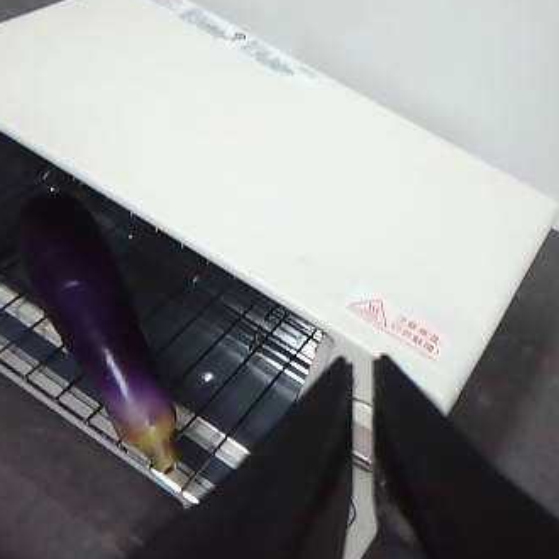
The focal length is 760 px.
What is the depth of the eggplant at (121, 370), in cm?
47.7
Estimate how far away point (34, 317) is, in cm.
50.7
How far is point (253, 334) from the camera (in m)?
0.586
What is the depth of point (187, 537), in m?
0.071
